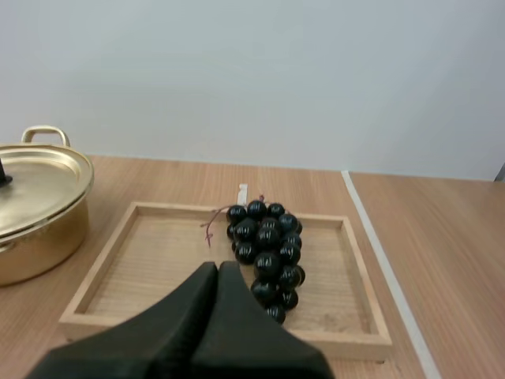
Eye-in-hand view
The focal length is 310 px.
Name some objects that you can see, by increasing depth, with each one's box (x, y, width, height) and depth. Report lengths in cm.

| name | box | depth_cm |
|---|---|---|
| black grape bunch | [226, 200, 79, 124] | 26.6 |
| gold pot | [0, 126, 94, 159] | 29.4 |
| wooden tray | [60, 203, 331, 157] | 32.7 |

